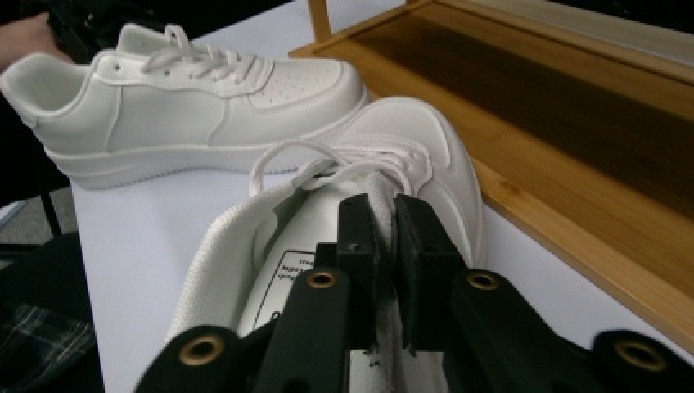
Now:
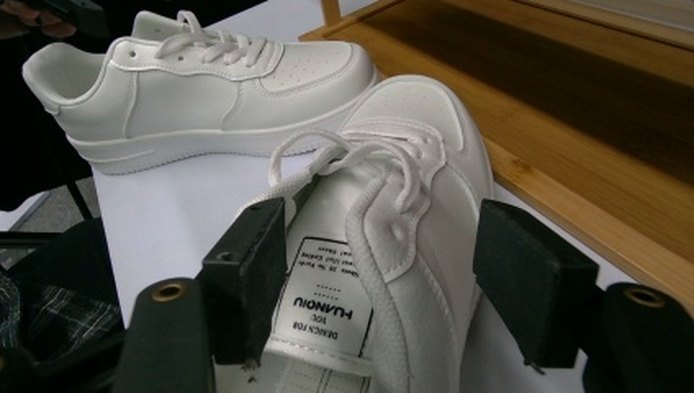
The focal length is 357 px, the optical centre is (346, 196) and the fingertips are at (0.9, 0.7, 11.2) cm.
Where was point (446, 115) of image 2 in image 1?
[433, 134]
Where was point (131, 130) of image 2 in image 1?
[114, 144]
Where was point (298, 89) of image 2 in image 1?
[287, 106]
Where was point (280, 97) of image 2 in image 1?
[269, 114]
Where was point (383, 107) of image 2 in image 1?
[372, 125]
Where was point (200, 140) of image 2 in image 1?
[185, 155]
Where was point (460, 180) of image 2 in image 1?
[446, 196]
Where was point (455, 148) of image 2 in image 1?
[442, 164]
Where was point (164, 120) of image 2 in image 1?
[148, 134]
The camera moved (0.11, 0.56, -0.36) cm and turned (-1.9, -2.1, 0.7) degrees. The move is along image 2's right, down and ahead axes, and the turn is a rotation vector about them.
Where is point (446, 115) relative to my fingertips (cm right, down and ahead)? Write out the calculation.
Same point in image 1: (433, 134)
Lens distortion: small
Without the rotation = (433, 134) rotated by (1.9, 2.1, -0.7) degrees = (447, 120)
Shift in y = 120 − 115 = 5 px, too small to triangulate
Depth ≈ 20.1 cm
Right of the camera = (x − centre x) × depth ÷ focal length = (446 − 346) × 20.1 ÷ 357 = 5.6 cm
Down from the camera = (y − centre y) × depth ÷ focal length = (115 − 196) × 20.1 ÷ 357 = -4.6 cm
From the fingertips = (right, down, depth) − fingertips = (5.6, -4.6, 20.1) − (0.9, 0.7, 11.2) = (4.7, -5.3, 8.9) cm
Would closing now pinch that exact spot? no
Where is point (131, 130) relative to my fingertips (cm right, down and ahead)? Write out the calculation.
Same point in image 1: (114, 144)
Lens distortion: small
Without the rotation = (114, 144) rotated by (1.9, 2.1, -0.7) degrees = (130, 136)
Shift in y = 136 − 130 = 6 px, too small to triangulate
Depth ≈ 28.4 cm
Right of the camera = (x − centre x) × depth ÷ focal length = (131 − 346) × 28.4 ÷ 357 = -17.1 cm
Down from the camera = (y − centre y) × depth ÷ focal length = (130 − 196) × 28.4 ÷ 357 = -5.3 cm
From the fingertips = (right, down, depth) − fingertips = (-17.1, -5.3, 28.4) − (0.9, 0.7, 11.2) = (-18.0, -6.0, 17.2) cm
Would closing now pinch that exact spot? no
